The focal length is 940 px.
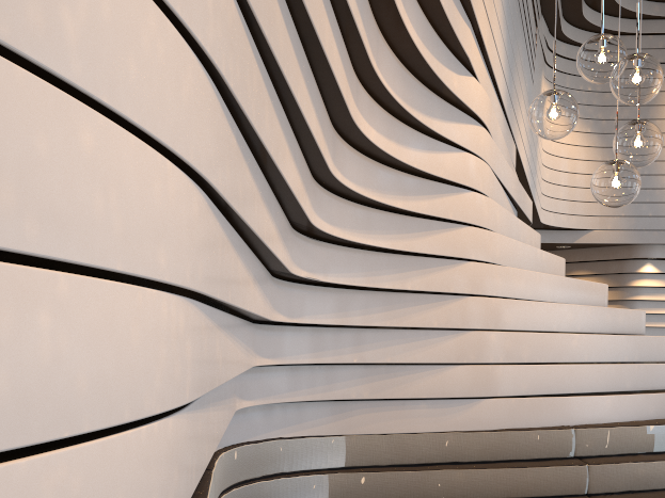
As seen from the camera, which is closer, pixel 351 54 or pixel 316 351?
pixel 351 54

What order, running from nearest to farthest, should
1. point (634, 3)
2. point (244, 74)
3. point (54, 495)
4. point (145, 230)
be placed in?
point (54, 495)
point (145, 230)
point (244, 74)
point (634, 3)

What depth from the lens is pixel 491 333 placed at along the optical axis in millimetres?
5070

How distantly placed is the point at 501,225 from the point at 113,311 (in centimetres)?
459

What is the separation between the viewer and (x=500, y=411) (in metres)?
5.07

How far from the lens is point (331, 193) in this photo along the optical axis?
3892mm

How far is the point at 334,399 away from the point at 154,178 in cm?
340

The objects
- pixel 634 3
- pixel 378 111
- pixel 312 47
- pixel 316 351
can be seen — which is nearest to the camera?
pixel 312 47

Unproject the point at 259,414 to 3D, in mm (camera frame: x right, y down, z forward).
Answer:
(-331, 755, 4245)

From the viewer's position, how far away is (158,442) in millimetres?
1270

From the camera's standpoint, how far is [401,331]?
15.5 ft

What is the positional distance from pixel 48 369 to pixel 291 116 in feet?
6.05

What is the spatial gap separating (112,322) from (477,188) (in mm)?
4099

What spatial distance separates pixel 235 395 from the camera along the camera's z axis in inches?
142

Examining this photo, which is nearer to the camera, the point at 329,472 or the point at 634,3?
the point at 329,472

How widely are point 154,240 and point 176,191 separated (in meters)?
0.14

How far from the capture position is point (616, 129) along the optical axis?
3.45 meters

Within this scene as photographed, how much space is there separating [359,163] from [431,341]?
1.24 m

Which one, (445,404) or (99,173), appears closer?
(99,173)

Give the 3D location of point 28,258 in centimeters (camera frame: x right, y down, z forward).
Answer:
(-31, 1, 96)

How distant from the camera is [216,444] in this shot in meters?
2.36

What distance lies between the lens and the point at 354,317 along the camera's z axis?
4448 millimetres

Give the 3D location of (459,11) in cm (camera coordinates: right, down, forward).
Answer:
(55, -103, 433)
